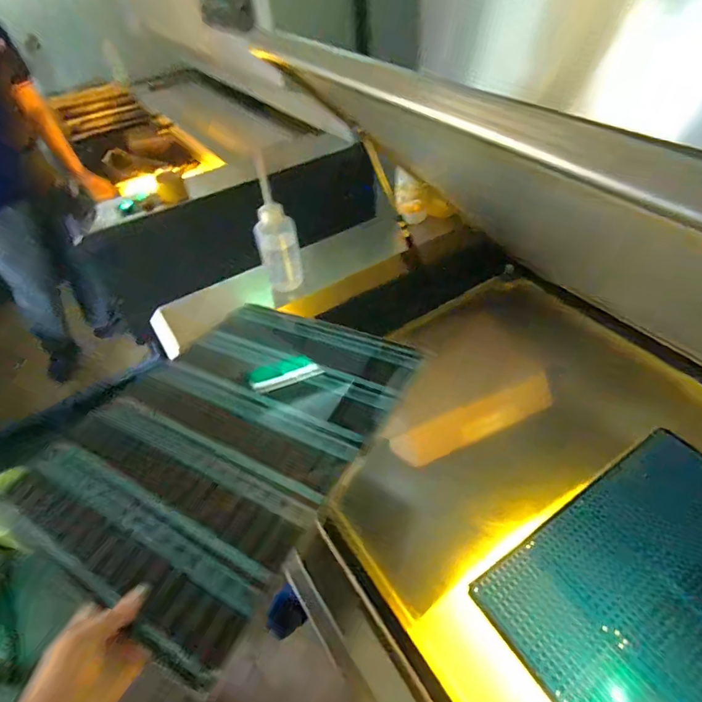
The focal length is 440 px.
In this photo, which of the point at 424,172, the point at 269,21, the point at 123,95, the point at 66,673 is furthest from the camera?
the point at 123,95

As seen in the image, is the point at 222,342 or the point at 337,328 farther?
the point at 337,328

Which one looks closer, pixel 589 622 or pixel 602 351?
pixel 589 622

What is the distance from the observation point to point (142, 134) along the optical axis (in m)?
2.405

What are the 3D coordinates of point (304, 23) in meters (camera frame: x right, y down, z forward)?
(-0.127, -0.892, 1.203)

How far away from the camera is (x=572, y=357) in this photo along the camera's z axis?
3.394 ft

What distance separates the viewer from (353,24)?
127.7 centimetres

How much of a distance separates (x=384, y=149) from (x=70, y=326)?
1.670 metres

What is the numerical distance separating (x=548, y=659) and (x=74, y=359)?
6.971 ft

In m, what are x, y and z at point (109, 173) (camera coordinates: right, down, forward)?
(-1.304, -0.961, 2.388)

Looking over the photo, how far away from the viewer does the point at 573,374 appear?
1.032 metres

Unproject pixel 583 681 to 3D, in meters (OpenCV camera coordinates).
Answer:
(0.293, 0.415, 0.556)

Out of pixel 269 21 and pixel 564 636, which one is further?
pixel 269 21

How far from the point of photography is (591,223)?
1022mm

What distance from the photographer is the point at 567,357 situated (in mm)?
1040

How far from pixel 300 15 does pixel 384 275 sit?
2.551ft

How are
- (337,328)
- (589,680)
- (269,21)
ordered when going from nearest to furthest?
1. (589,680)
2. (337,328)
3. (269,21)

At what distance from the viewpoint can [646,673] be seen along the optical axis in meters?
0.559

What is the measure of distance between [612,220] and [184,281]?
1.265m

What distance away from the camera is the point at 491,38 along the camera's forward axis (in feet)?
5.953

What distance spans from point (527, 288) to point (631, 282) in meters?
0.235

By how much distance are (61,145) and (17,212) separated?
39.8 cm

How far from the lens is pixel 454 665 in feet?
2.420
